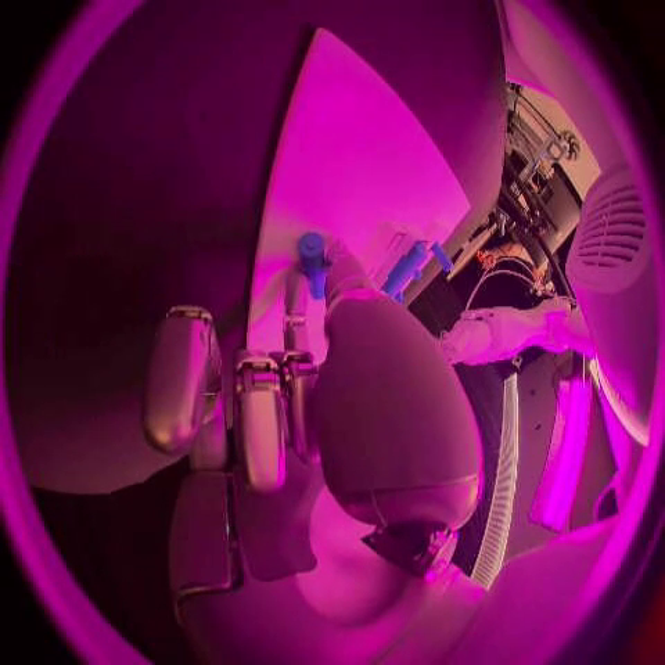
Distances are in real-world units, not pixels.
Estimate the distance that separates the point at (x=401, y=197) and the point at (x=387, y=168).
3.8 centimetres

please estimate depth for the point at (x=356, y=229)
13.0 centimetres

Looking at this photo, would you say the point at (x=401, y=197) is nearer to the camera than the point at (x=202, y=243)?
no

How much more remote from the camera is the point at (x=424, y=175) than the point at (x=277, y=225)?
3.7 centimetres

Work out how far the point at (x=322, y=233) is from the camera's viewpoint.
11.2 centimetres

